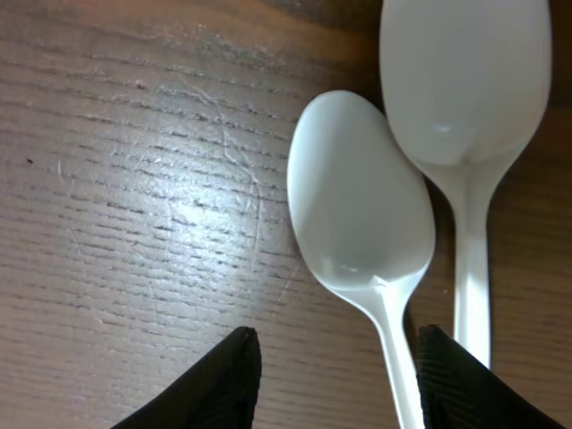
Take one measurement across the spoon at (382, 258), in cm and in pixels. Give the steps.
Real span ≈ 3.5 cm
Edges: (319, 280), (434, 242)
Apparent span = √((434 - 319)² + (280 - 242)²) = 121 px
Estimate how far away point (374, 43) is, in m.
0.090
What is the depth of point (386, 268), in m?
0.110
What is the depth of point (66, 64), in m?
0.093
